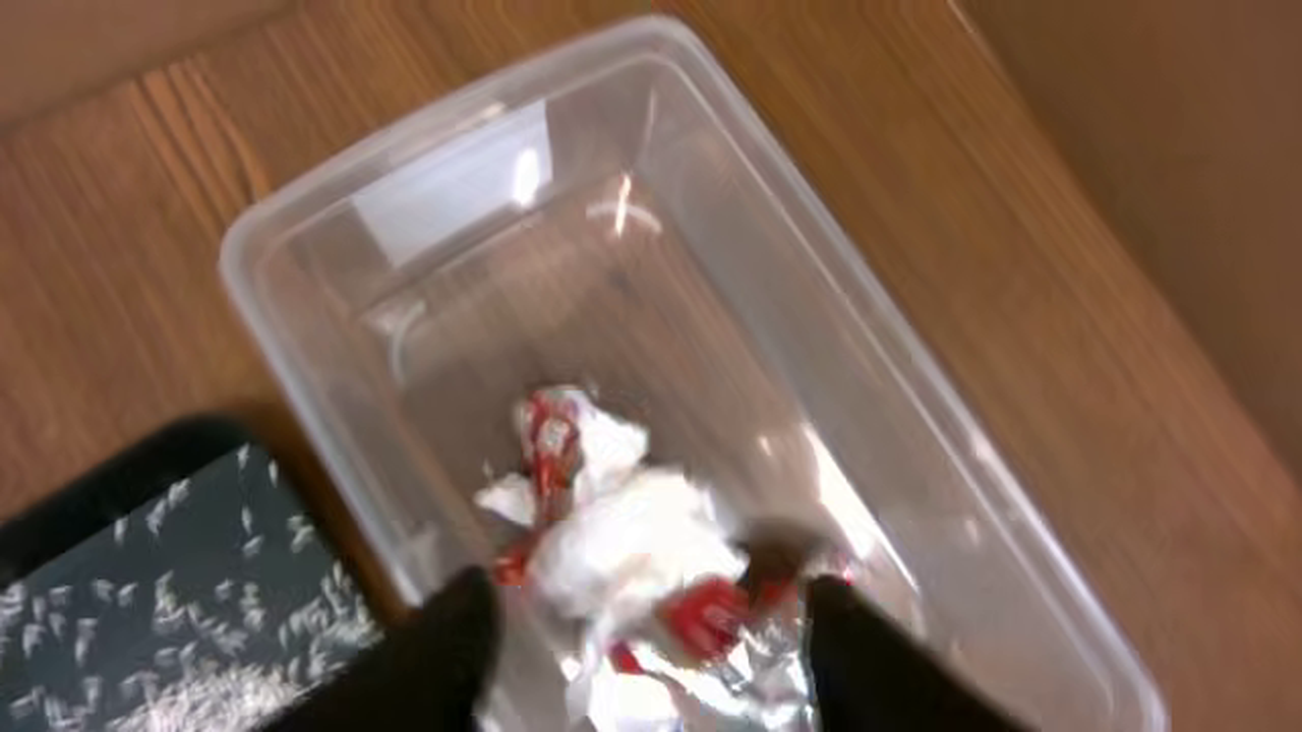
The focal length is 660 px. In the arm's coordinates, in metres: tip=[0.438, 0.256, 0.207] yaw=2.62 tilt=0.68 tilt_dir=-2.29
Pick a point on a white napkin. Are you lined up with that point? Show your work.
White napkin: pixel (631, 539)
Going straight down, the gripper lands at: (584, 543)
Offset right in the image ~ 0.019 m
Offset up in the image ~ 0.002 m
Image right, in the arm's axes = (cos(yaw), sin(yaw)) = (cos(2.62), sin(2.62)) = (-0.867, 0.498)
Image up, in the arm's axes = (-sin(yaw), cos(yaw)) = (-0.498, -0.867)
Move = offset right * image right + offset up * image up = 0.019 * (-0.867, 0.498) + 0.002 * (-0.498, -0.867) = (-0.017, 0.008) m
New position = tip + move = (0.438, 0.256) + (-0.017, 0.008) = (0.421, 0.264) m
Distance to move = sqrt((-0.017)**2 + 0.008**2) = 0.019 m
Lined up (within 0.02 m)? 0.019 < 0.02, so yes
